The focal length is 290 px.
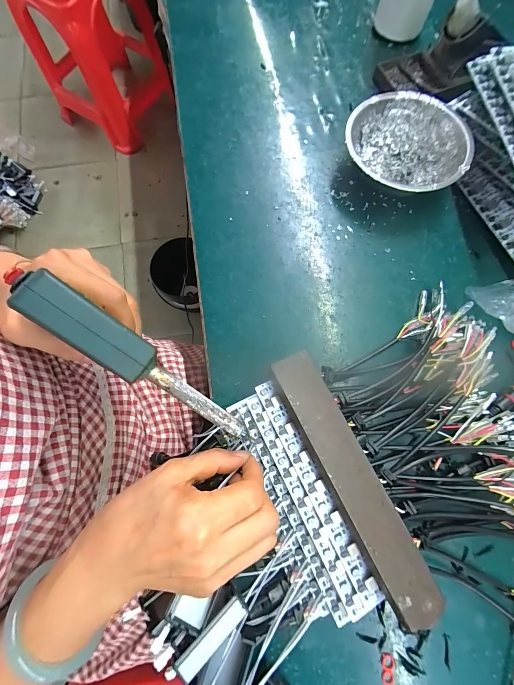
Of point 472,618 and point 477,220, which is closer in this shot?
point 472,618

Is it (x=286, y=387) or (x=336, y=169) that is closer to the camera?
(x=286, y=387)

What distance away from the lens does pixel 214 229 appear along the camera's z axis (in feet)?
1.04

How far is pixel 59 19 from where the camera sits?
809 mm

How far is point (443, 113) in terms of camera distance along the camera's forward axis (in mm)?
309

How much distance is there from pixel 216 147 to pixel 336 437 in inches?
13.49

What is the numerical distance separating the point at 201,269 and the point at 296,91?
268 millimetres

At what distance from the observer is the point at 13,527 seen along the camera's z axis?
0.17 metres

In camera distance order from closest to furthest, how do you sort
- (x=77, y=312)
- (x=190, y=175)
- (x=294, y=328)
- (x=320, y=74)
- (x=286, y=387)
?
(x=77, y=312)
(x=286, y=387)
(x=294, y=328)
(x=190, y=175)
(x=320, y=74)

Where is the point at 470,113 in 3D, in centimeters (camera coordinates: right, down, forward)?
(22.3, -23.9, 30.0)

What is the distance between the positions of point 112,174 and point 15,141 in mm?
447

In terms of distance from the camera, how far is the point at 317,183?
1.084 ft

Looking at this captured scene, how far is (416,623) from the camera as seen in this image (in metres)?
0.19

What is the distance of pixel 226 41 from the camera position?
0.37 m

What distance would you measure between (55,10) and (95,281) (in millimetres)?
1139

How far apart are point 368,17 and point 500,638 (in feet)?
2.28

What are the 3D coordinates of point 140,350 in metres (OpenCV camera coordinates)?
(-0.072, 0.005, 0.178)

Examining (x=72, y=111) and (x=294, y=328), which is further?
(x=72, y=111)

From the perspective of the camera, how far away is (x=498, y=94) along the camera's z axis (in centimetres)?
27.8

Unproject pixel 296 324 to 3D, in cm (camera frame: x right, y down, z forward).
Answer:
(4.0, -1.8, 29.1)

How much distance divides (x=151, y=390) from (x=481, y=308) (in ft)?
1.18

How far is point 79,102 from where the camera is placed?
1.06 meters

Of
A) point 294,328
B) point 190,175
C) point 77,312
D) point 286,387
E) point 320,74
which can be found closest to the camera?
point 77,312
